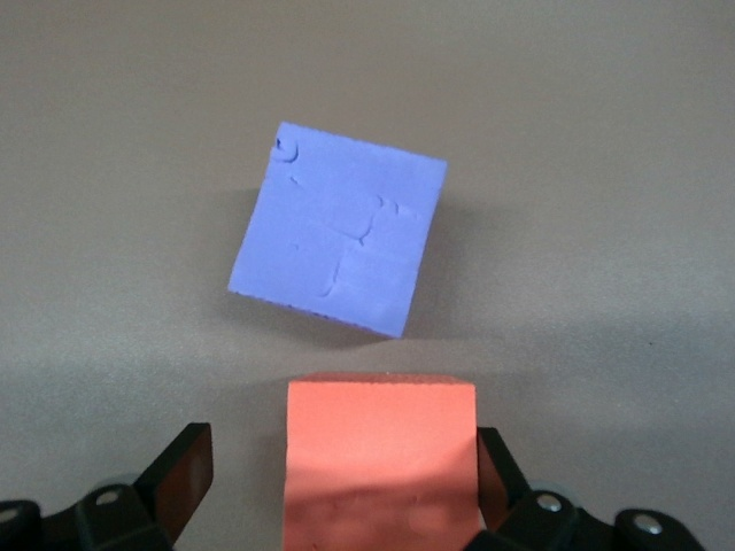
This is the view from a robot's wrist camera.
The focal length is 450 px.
For this image, determine the depth of the orange foam cube located at (381, 459). roughly 5.3 inches
which one is more distant the spot at (380, 311) or the spot at (559, 215) the spot at (559, 215)
The spot at (146, 71) is how far from the camera? roughly 8.7 inches
Give the 3D distance separating the orange foam cube located at (381, 459) and the spot at (623, 473). roughly 4.8 inches
From the camera's point of view, is the spot at (623, 473) or the spot at (74, 49) farther away? the spot at (74, 49)
In the actual world, the spot at (380, 311) is how far from the spot at (713, 326)? roughly 6.3 inches
